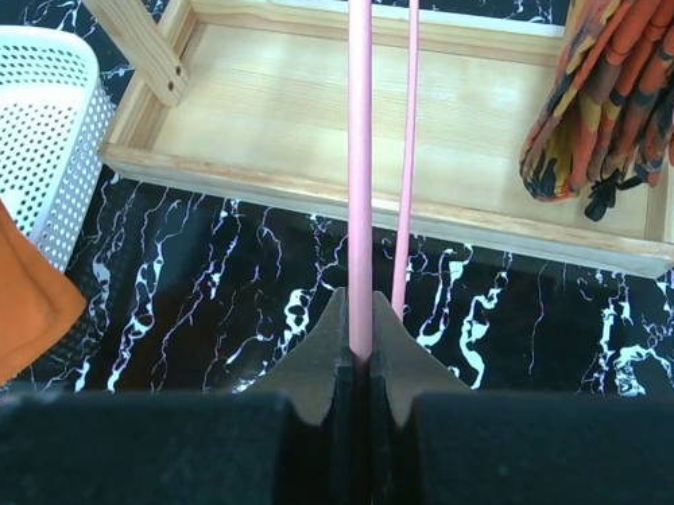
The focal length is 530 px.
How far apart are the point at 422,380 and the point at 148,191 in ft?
1.837

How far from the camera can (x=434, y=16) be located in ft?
1.793

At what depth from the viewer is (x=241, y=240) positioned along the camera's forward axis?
0.552 metres

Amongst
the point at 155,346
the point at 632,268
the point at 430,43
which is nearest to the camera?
the point at 632,268

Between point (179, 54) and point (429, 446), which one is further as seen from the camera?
point (179, 54)

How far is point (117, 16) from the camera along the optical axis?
497mm

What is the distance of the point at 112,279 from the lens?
1.842 feet

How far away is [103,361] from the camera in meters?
0.533

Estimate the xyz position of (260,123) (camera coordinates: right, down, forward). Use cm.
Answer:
(-8.4, -14.5, 59.0)

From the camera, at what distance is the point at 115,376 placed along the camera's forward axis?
20.71 inches

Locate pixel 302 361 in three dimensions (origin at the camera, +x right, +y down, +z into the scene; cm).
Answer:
(-0.6, 1.9, 9.3)

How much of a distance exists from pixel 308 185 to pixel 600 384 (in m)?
0.319

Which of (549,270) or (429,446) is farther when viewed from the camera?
(549,270)

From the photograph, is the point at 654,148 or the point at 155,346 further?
the point at 155,346

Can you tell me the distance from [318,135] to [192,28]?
0.219m

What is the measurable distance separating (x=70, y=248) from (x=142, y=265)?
76 mm

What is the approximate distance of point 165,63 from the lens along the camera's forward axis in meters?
0.579

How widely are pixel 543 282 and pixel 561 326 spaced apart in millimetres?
44

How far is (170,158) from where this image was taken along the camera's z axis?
540 mm

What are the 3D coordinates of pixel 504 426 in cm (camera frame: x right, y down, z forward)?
(1.0, 1.1, 3.2)

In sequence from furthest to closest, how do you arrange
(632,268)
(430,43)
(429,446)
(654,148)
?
(430,43), (632,268), (654,148), (429,446)

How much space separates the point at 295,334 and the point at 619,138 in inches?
12.76

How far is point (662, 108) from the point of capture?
0.282 m
